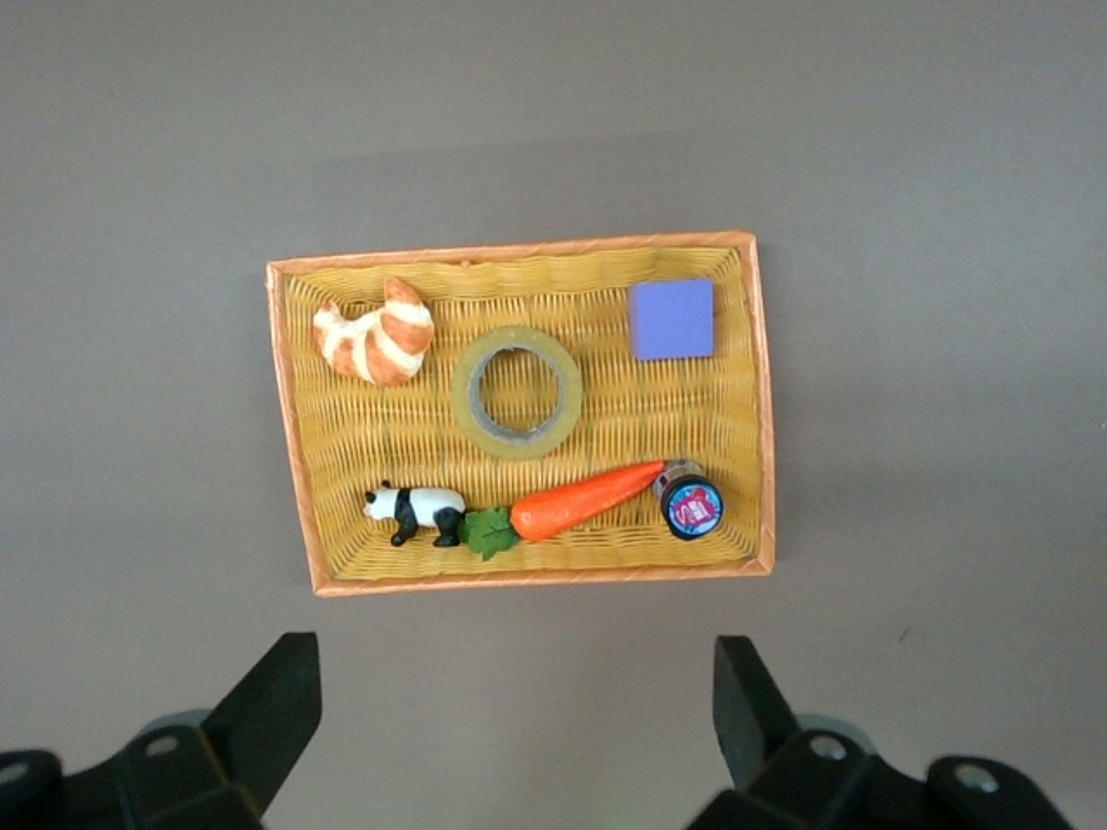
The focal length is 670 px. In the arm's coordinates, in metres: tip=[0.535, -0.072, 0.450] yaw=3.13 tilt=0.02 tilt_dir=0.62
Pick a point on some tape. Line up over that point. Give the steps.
Tape: pixel (516, 445)
Where the gripper would land: (556, 446)
Error right in the image ≈ -0.034 m
Error up in the image ≈ 0.002 m
Image right, in the arm's axes = (cos(yaw), sin(yaw)) = (cos(3.13), sin(3.13)) = (-1.000, 0.012)
Image up, in the arm's axes = (-sin(yaw), cos(yaw)) = (-0.012, -1.000)
Move = error right × image right + error up × image up = -0.034 × (-1.000, 0.012) + 0.002 × (-0.012, -1.000) = (0.034, -0.002) m
Goal = tip + move = (0.535, -0.072) + (0.034, -0.002) = (0.569, -0.074) m
Length of the move = √(0.034² + (-0.002)²) = 0.034 m
Lined up before moving (within 0.02 m)? 0.034 ≥ 0.02, so no
